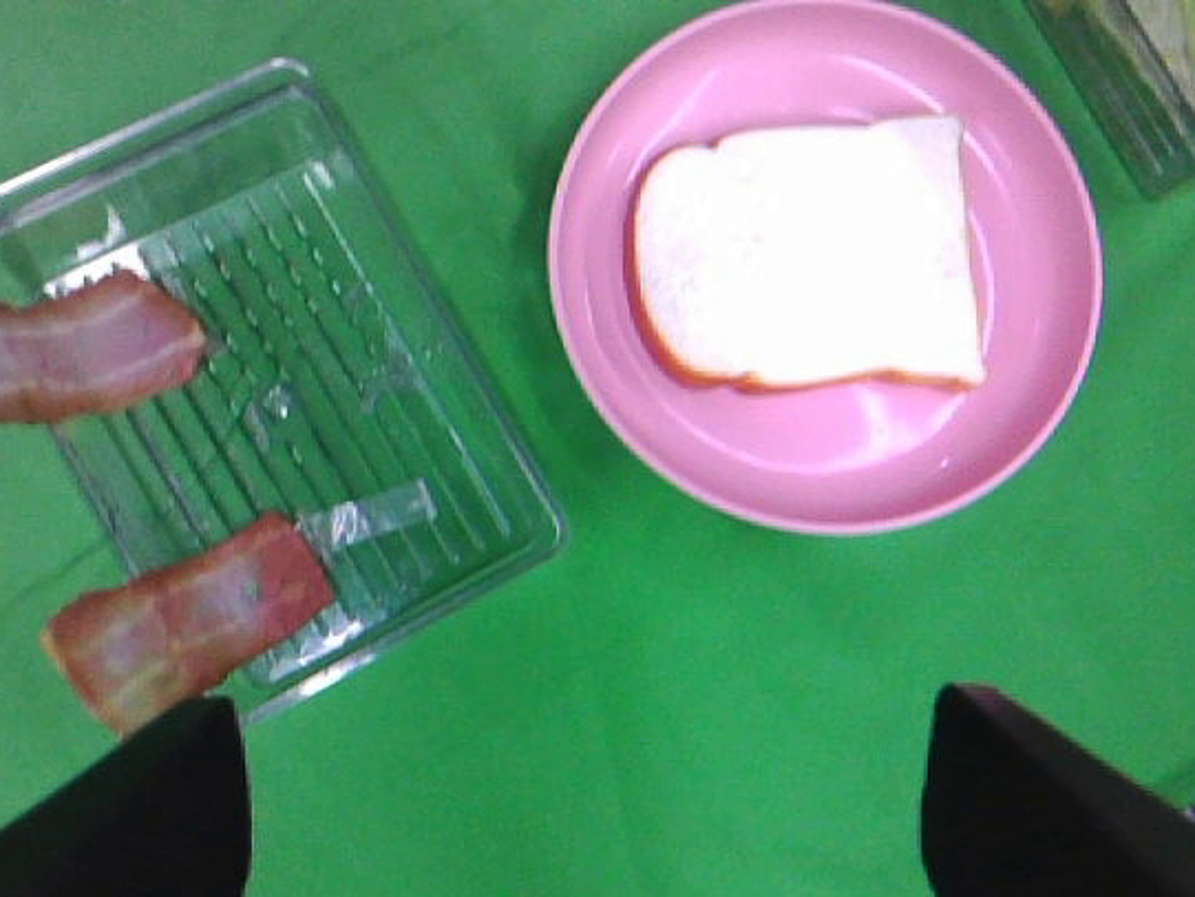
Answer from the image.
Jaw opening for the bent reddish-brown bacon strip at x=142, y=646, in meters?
0.042 m
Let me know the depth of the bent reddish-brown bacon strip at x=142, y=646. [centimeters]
33.0 cm
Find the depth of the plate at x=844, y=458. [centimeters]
42.8 cm
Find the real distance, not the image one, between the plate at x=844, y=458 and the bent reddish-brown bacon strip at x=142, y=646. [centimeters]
26.1 cm
